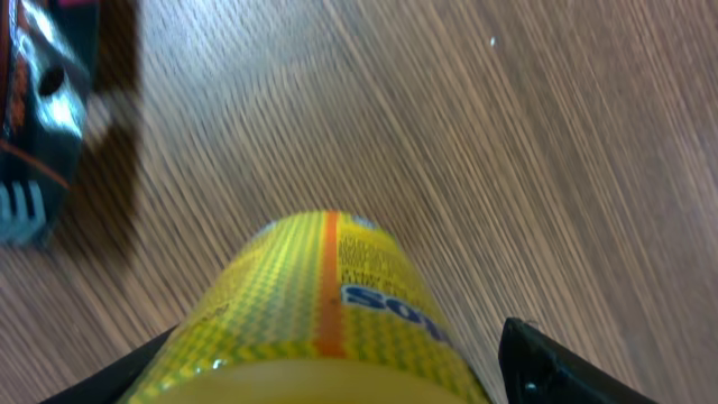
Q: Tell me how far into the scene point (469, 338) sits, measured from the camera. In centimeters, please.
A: Point (469, 338) sits about 12.9 centimeters away.
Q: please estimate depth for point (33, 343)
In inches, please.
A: Depth: 4.1 inches.
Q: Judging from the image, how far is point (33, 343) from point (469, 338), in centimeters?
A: Close to 13.5 centimeters.
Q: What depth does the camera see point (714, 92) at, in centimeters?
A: Looks like 14.4 centimeters.
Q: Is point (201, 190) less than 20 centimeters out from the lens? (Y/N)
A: Y.
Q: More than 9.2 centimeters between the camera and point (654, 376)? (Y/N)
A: Y.
